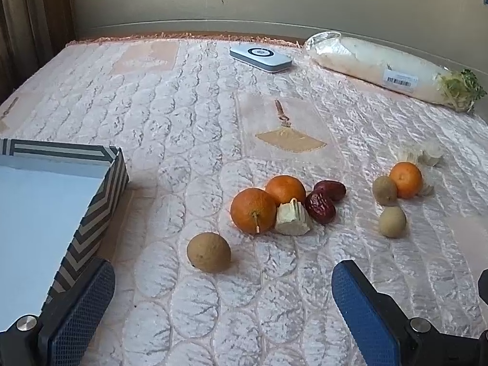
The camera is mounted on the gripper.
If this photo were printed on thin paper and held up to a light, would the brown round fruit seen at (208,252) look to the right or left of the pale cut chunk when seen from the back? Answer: right
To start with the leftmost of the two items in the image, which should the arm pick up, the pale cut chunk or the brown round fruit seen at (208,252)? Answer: the brown round fruit
